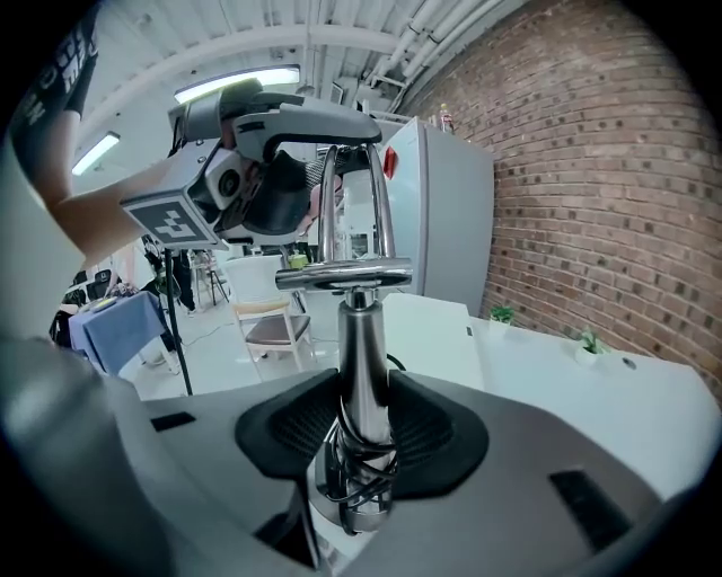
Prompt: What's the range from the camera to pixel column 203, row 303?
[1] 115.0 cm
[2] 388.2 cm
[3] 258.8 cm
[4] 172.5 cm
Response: [3] 258.8 cm

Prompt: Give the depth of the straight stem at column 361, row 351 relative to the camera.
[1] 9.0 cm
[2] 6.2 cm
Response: [1] 9.0 cm

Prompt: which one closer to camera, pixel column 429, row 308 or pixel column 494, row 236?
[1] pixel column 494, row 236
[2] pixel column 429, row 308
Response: [2] pixel column 429, row 308

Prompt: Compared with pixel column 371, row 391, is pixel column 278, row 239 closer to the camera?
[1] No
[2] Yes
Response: [1] No

